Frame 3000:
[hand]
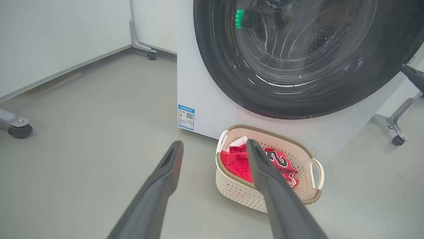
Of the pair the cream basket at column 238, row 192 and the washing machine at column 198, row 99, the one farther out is the washing machine.
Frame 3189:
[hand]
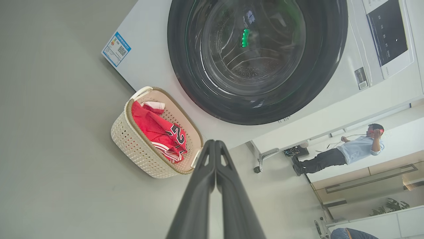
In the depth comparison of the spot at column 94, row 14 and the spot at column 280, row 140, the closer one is the spot at column 94, row 14.
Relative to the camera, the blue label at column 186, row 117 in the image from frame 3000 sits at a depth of 624mm.
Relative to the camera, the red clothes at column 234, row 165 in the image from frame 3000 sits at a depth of 491mm.
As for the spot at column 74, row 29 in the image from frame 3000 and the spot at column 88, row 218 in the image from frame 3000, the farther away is the spot at column 74, row 29 in the image from frame 3000.
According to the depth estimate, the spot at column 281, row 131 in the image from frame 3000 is 569mm from the camera.
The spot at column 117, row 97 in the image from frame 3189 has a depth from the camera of 558mm.
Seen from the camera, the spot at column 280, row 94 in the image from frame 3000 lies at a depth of 468mm.
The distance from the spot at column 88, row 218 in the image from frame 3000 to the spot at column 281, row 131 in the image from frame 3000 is 607mm.
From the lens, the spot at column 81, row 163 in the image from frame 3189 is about 403mm away.
